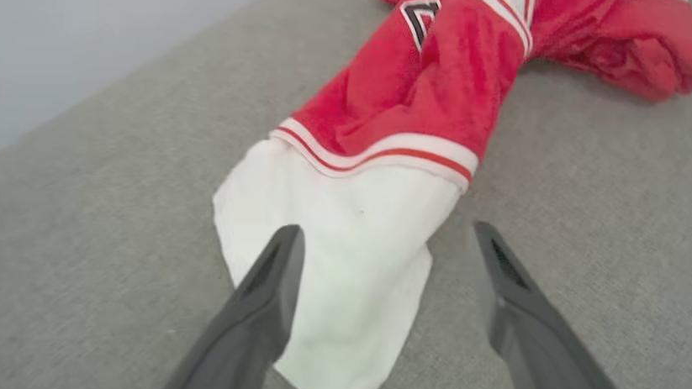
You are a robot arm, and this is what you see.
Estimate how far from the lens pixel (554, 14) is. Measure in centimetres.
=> about 22.6 cm
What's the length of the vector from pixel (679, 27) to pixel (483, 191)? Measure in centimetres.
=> about 15.5 cm
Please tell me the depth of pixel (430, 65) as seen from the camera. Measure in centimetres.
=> about 21.8 cm
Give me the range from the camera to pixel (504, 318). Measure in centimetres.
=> about 7.8 cm
